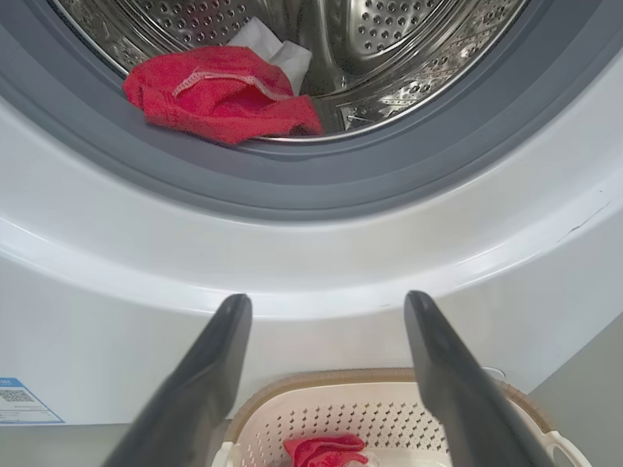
measured distance the blue label at x=1, y=399 to the grey gasket at x=294, y=178 = 38.7cm.
depth of the spot at x=236, y=117 = 26.5cm.
d(the small white cloth at x=294, y=62, the spot at x=78, y=171) = 28.6cm.
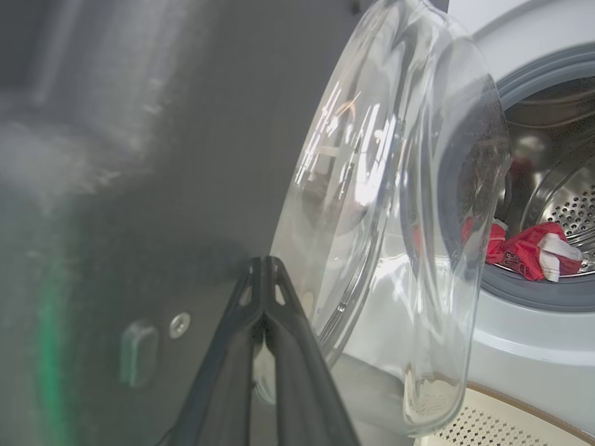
measured distance the clothes at x=532, y=251 to the spot at x=497, y=381 = 21.9cm.
depth of the spot at x=563, y=163 = 66.0cm.
d(the spot at x=506, y=323, the spot at x=556, y=344) = 6.7cm.
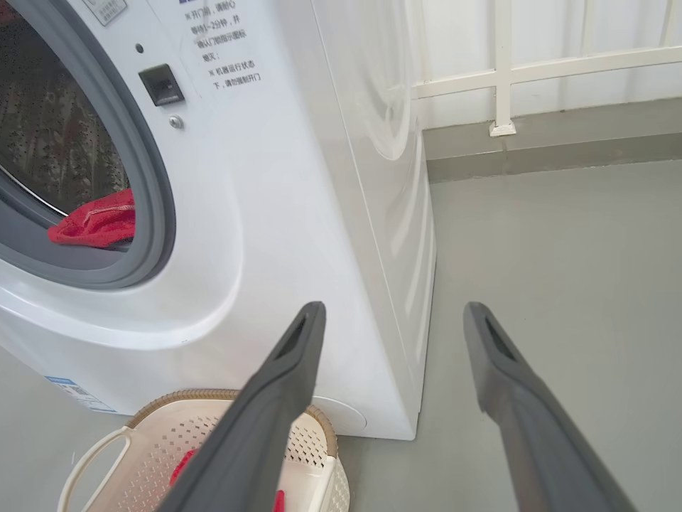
measured distance the white railing at x=501, y=71 to the spot at x=555, y=204 = 41.5cm.
depth of the white railing at x=501, y=71 = 89.7cm.
d(the spot at x=624, y=114, the spot at x=595, y=227) = 46.6cm.
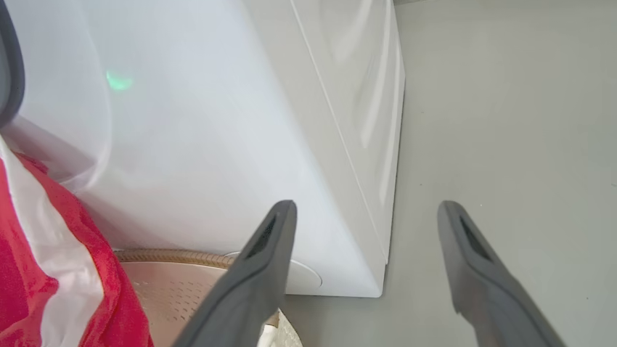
measured distance the spot at x=590, y=255 to the spot at x=591, y=236 = 2.4cm.
depth of the spot at x=108, y=184 = 30.7cm.
d(the spot at x=387, y=267, the spot at x=602, y=332) = 22.1cm.
